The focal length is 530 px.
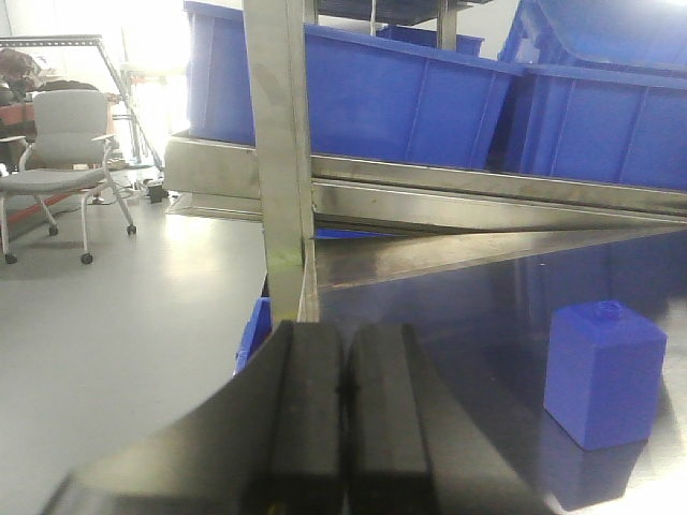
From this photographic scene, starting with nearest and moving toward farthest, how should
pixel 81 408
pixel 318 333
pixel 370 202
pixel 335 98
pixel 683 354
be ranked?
pixel 318 333, pixel 683 354, pixel 370 202, pixel 335 98, pixel 81 408

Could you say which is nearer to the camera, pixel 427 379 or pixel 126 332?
pixel 427 379

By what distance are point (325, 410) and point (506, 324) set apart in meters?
0.406

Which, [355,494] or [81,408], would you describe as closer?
[355,494]

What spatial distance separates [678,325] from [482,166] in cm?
39.8

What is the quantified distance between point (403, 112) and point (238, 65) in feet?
0.768

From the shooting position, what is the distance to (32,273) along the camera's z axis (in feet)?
8.240

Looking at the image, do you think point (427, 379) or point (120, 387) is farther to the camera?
point (120, 387)

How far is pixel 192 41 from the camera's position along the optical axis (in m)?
0.673

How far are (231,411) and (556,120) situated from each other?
0.734 meters

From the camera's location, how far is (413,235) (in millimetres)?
693

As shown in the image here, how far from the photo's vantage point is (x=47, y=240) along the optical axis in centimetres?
296.6

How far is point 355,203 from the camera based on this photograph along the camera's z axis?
668 mm

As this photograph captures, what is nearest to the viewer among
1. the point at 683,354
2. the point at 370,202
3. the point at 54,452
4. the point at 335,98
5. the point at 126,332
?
the point at 683,354

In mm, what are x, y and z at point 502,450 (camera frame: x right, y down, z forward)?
(100, 124, 310)

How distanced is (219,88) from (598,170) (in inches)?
20.84

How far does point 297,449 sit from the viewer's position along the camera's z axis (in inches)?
2.91

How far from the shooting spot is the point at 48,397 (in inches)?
61.34

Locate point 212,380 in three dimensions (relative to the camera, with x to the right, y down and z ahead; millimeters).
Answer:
(-362, 446, 1638)

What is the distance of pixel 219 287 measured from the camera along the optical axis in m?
2.307

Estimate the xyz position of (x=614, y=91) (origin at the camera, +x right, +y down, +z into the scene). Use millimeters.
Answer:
(376, -190, 705)

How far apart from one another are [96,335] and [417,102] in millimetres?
1588

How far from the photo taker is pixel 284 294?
0.680 meters
